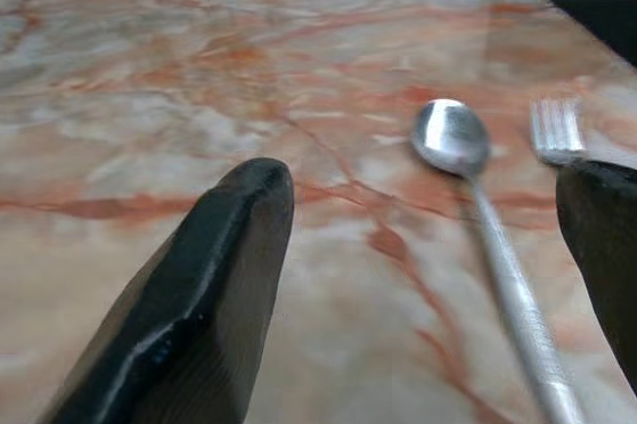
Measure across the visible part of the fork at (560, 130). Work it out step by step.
True size ~ 2.7 cm
Endpoints: (532, 135), (580, 128)
Size in the image = sqrt((580 - 532)**2 + (135 - 128)**2) = 49 px
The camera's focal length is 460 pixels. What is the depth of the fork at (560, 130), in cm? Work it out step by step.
Distance = focal length * true size / size in the image = 460 * 2.7 / 49 = 25.3 cm
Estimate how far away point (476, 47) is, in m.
0.376
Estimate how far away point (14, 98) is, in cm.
31.8
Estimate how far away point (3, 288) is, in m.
0.163
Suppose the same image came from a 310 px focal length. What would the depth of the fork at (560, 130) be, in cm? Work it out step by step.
Distance = focal length * true size / size in the image = 310 * 2.7 / 49 = 17.1 cm
